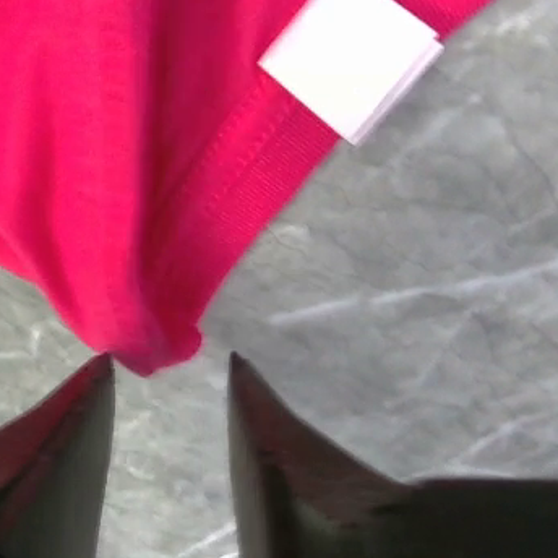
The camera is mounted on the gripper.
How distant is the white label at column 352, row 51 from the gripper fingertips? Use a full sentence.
The separation between the fingertips and the white label at column 352, row 51 measures 8.0 centimeters.
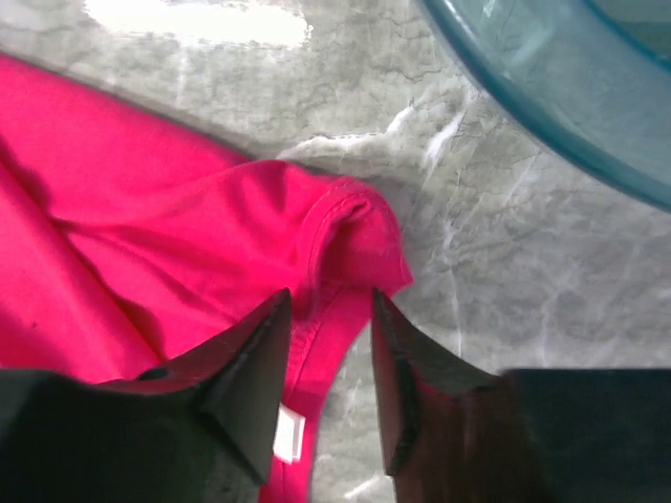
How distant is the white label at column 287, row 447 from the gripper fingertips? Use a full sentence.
The separation between the fingertips and the white label at column 287, row 447 measures 7.2 centimeters.
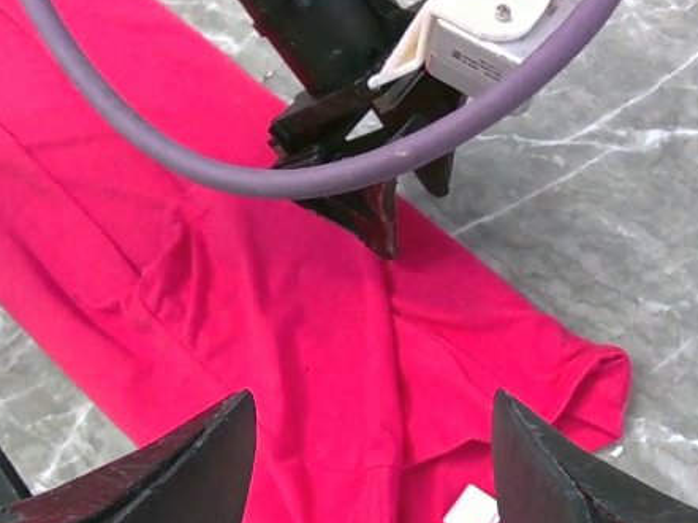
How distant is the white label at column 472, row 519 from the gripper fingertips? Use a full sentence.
The separation between the fingertips and the white label at column 472, row 519 measures 20.8 centimeters.
